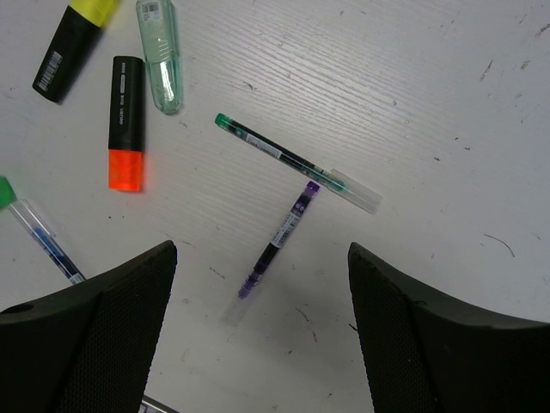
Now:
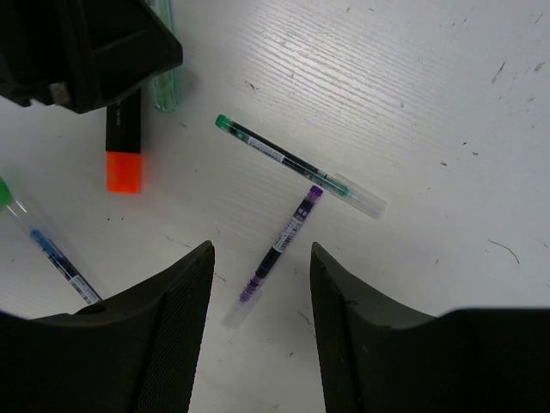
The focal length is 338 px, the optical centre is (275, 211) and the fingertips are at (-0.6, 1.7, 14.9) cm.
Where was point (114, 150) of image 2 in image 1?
[116, 148]
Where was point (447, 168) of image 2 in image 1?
[440, 163]
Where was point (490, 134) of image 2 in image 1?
[481, 129]
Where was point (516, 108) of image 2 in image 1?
[504, 104]
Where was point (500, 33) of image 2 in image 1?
[486, 33]
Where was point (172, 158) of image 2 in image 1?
[172, 156]
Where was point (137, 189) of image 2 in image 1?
[137, 187]
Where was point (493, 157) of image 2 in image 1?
[485, 152]
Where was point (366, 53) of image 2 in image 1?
[359, 54]
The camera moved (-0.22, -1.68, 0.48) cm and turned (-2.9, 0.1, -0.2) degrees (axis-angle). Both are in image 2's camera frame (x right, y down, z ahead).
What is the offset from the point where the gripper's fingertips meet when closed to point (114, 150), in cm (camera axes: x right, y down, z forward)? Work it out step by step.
In image 1: (116, 148)
Lens distortion: small
Corrected for the turn = (116, 148) rotated by (2.9, -0.1, 0.2) degrees = (114, 129)
Parallax in y = 129 - 150 = -21 px
Pixels from centre = 129 - 211 = -82 px
Depth = (focal length * move down - pixels from centre * move ahead) / parallax = (338 * (-1.68) - (-82) * 0.48) / (-21) = (-567.84 - (-39.36)) / (-21) = -528.48 / (-21) = 25.2 cm
Right of the camera = (x - centre x) * depth / focal length = (114 - 275) * 25.2 / 338 = -12.0 cm
Down from the camera = (y - centre y) * depth / focal length = (150 - 211) * 25.2 / 338 = -4.5 cm
From the fingertips = (right, down, depth) - fingertips = (-12.0, -4.5, 25.2) - (-0.6, 1.7, 14.9) = (-11.4, -6.2, 10.3) cm
Between the fingers? no
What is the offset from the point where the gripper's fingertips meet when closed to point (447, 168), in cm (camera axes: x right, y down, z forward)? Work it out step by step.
In image 1: (440, 163)
Lens distortion: small
Corrected for the turn = (440, 163) rotated by (2.9, -0.1, 0.2) degrees = (441, 146)
Parallax in y = 146 - 168 = -22 px
Pixels from centre = 146 - 211 = -65 px
Depth = (focal length * move down - pixels from centre * move ahead) / parallax = (338 * (-1.68) - (-65) * 0.48) / (-22) = (-567.84 - (-31.2)) / (-22) = -536.64 / (-22) = 24.4 cm
Right of the camera = (x - centre x) * depth / focal length = (447 - 275) * 24.4 / 338 = 12.4 cm
Down from the camera = (y - centre y) * depth / focal length = (168 - 211) * 24.4 / 338 = -3.1 cm
From the fingertips = (right, down, depth) - fingertips = (12.4, -3.1, 24.4) - (-0.6, 1.7, 14.9) = (13.0, -4.8, 9.5) cm
Between the fingers? no
